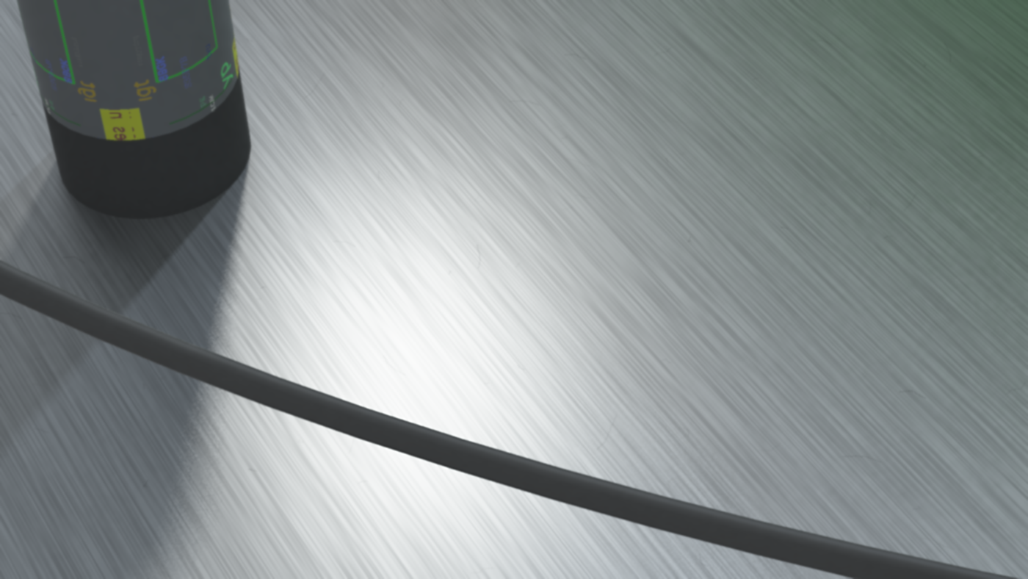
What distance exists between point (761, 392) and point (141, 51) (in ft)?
0.823

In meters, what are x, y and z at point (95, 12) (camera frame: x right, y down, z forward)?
(-0.146, -0.097, 0.748)

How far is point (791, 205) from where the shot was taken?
81.1cm

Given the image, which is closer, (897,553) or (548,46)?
(897,553)

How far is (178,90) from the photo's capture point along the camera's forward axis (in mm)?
781

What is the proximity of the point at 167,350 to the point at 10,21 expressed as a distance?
503 mm

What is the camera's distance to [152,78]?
77.2 centimetres

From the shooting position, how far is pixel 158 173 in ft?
2.633

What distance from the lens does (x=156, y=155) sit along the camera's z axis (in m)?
0.796

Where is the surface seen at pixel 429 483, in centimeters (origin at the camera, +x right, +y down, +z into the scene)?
(-2.9, 6.5, 72.0)

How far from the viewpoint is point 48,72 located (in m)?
0.780

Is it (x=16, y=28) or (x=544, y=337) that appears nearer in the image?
(x=544, y=337)

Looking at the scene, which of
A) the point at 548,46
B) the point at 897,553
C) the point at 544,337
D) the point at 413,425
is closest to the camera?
the point at 897,553

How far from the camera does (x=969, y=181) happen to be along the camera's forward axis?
81.7cm

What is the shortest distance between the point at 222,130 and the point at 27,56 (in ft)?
0.421

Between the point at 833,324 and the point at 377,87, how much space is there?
0.220 meters

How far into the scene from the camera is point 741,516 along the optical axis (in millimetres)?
411

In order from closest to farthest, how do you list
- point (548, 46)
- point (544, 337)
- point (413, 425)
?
point (413, 425), point (544, 337), point (548, 46)

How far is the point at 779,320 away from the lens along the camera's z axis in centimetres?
76.8

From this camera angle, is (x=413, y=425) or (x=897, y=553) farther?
(x=413, y=425)

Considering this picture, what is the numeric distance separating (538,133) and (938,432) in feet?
0.689

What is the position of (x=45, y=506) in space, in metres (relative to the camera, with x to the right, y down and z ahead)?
(-0.157, 0.073, 0.718)

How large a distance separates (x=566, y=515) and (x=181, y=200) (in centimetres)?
21.0
